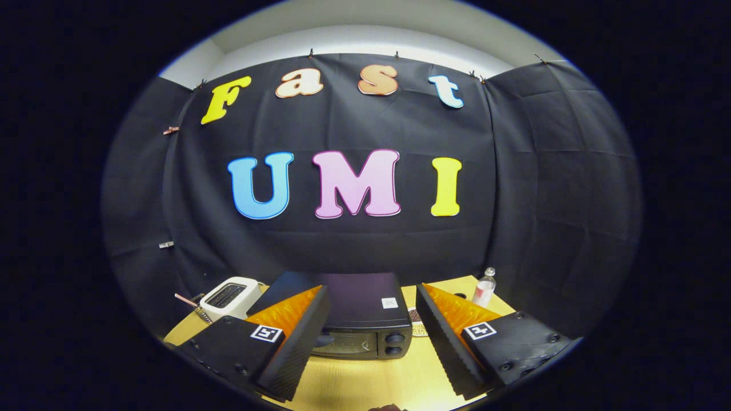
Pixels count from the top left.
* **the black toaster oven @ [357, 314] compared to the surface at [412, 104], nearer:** the black toaster oven @ [357, 314]
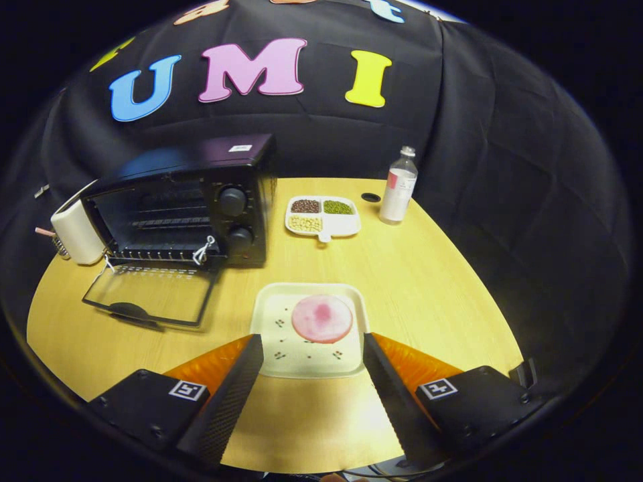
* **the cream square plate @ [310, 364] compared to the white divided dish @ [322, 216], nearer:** the cream square plate
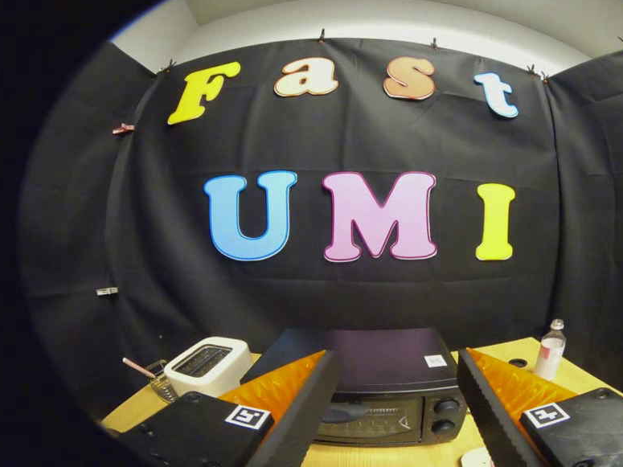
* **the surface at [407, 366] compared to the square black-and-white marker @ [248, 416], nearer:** the square black-and-white marker @ [248, 416]
